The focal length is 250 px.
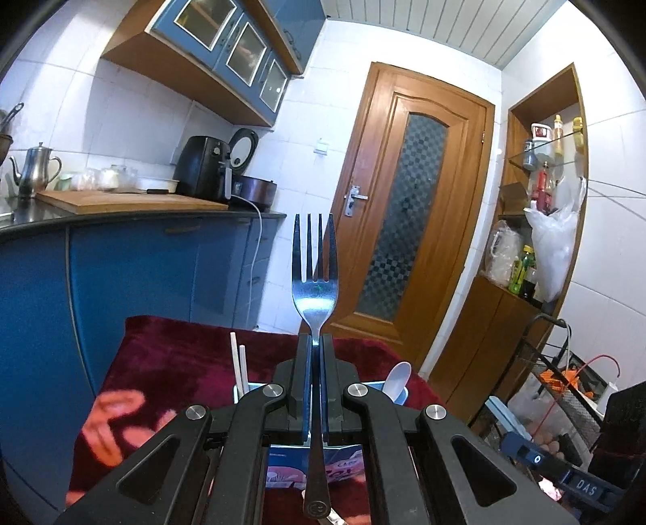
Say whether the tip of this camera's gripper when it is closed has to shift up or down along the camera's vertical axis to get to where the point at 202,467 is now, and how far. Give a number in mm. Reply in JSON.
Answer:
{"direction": "down", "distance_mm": 21}

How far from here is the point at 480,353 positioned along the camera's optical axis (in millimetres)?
951

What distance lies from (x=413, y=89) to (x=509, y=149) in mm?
681

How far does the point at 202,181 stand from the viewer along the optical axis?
2.986 ft

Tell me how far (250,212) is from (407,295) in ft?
3.30

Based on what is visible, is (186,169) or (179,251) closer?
(179,251)

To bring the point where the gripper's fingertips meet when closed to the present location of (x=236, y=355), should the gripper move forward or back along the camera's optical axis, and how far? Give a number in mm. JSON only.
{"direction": "forward", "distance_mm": 73}

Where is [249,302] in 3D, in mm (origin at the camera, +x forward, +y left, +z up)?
(1385, 391, -151)

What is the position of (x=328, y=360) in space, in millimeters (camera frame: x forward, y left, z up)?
(99, -4, -34)

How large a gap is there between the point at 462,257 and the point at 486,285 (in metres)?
0.30

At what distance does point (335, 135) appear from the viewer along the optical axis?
1307mm

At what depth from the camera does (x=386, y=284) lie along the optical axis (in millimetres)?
1441

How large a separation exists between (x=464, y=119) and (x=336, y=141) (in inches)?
33.15

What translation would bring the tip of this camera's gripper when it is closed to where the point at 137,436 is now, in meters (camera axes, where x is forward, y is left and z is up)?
(0.056, 0.211, -0.152)

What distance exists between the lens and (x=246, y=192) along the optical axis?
3.977ft

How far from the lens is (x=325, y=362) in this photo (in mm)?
97

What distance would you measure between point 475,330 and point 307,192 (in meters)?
1.20

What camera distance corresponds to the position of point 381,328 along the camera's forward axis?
1.49 m

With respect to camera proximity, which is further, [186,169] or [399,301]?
[399,301]

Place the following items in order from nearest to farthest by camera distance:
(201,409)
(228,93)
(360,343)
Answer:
(201,409) < (360,343) < (228,93)

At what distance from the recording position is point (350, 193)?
4.401 feet

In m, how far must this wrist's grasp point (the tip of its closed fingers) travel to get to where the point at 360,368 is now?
0.38

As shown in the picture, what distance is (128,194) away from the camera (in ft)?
1.85

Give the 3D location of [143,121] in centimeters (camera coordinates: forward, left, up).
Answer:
(72.5, 75.3, 67.0)

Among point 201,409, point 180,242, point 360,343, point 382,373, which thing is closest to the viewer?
point 201,409

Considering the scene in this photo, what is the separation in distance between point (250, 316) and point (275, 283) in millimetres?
265

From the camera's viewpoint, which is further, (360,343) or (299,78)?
(299,78)
